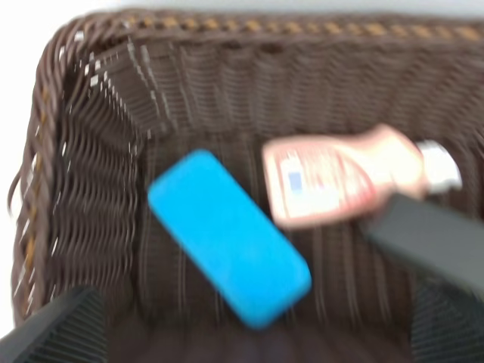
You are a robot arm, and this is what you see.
(1) If the next step is backing off from the dark pump bottle seen at x=431, y=235, which way, left or right in the camera image, should the gripper head?
Solution: Left.
(2) Would a right-to-left scan of this photo reach the pink bottle seen at x=340, y=178 before the blue block seen at x=228, y=238?
Solution: Yes.
(3) Reading the image from its left edge, does the pink bottle seen at x=340, y=178 come later than the dark pump bottle seen at x=431, y=235?
Solution: No.
